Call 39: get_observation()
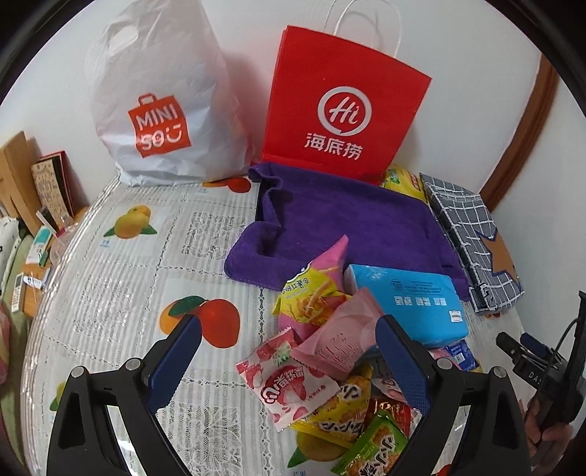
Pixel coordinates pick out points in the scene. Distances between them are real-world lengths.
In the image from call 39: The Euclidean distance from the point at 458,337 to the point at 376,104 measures 13 inches.
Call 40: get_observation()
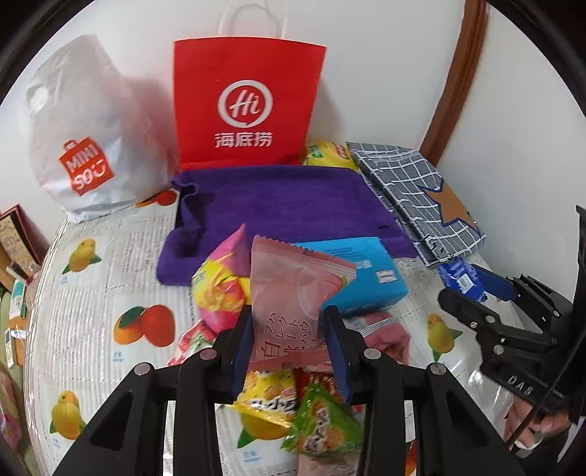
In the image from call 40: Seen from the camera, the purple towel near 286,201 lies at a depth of 15 inches.
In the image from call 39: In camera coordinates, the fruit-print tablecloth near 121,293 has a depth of 8 inches.
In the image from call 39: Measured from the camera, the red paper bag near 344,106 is 11 inches away.
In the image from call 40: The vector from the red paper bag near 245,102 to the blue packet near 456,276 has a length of 14 inches.
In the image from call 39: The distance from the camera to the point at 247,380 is 7 inches.
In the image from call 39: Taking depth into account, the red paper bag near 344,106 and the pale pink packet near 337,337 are 12 inches apart.
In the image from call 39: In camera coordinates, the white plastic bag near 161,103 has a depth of 8 inches.
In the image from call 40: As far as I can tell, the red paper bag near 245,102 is 11 inches from the camera.
